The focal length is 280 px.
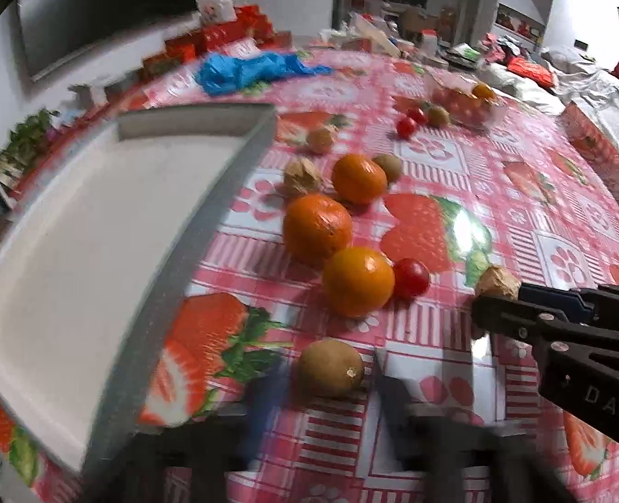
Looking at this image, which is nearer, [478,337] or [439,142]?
[478,337]

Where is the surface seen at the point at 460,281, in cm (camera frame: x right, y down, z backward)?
(9.2, 1.7, -15.4)

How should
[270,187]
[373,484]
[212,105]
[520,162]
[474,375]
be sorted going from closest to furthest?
1. [373,484]
2. [474,375]
3. [270,187]
4. [212,105]
5. [520,162]

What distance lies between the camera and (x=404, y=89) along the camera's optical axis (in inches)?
14.92

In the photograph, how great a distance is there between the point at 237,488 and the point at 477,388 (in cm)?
12.6

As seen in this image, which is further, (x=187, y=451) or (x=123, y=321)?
(x=123, y=321)

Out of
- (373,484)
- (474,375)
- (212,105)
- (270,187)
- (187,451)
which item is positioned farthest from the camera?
(212,105)

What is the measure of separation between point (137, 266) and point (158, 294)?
0.061m

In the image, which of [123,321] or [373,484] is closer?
[373,484]

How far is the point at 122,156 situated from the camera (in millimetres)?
249

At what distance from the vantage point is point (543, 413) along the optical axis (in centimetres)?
9.7

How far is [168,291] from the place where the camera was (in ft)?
0.414

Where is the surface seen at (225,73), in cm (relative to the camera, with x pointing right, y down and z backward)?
(-13.5, -28.5, -37.2)

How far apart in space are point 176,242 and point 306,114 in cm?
23.3

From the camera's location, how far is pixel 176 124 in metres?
0.258

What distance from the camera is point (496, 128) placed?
32.2 cm

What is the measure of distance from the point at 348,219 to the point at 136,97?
1.167 ft

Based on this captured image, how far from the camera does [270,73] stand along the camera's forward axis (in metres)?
0.373

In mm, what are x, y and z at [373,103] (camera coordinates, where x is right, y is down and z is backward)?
(79, -195, -325)

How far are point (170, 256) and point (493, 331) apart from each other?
6.36 inches

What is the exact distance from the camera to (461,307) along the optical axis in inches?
5.63

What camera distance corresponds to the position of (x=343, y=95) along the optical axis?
0.340 m

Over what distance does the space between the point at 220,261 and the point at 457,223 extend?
164 millimetres
